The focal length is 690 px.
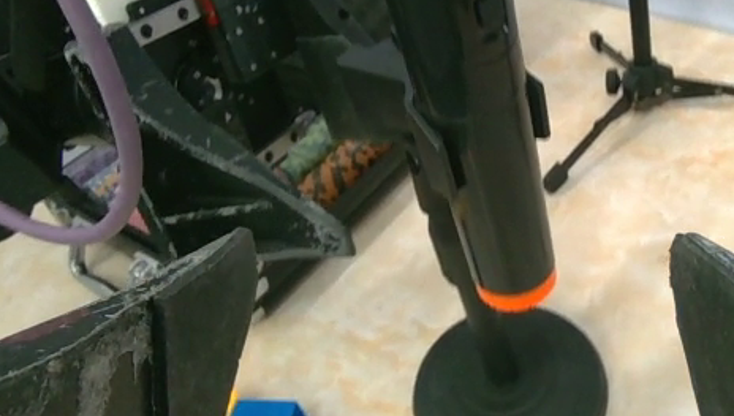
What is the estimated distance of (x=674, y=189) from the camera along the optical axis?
0.461 meters

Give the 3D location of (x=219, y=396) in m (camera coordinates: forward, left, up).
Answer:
(0.135, 0.026, -0.034)

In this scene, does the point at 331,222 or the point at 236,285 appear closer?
the point at 236,285

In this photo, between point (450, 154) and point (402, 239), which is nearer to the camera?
point (450, 154)

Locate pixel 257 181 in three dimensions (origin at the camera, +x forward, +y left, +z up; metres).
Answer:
(0.265, 0.040, 0.010)

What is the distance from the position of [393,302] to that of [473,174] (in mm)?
264

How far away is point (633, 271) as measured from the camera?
42.4 centimetres

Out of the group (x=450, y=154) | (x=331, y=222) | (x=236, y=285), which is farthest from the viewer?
(x=331, y=222)

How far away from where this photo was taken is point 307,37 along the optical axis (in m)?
0.341

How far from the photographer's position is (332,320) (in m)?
0.478

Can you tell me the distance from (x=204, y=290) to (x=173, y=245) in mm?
173

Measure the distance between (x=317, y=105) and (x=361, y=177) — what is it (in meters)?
0.169

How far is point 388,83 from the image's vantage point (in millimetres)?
327

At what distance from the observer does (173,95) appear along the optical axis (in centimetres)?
27.0

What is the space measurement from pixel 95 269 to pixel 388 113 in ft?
1.175

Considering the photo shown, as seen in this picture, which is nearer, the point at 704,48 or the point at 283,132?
the point at 283,132

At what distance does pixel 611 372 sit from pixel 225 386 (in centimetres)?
29.8

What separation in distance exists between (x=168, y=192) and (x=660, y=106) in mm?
408

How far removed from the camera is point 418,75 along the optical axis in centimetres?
20.0

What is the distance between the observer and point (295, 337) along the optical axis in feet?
1.569

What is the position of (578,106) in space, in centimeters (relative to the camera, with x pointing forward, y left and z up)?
(56.5, -18.1, 8.7)

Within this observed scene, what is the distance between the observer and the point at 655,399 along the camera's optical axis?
0.357 m

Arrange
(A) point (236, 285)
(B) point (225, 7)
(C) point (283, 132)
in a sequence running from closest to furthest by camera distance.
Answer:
(A) point (236, 285)
(B) point (225, 7)
(C) point (283, 132)
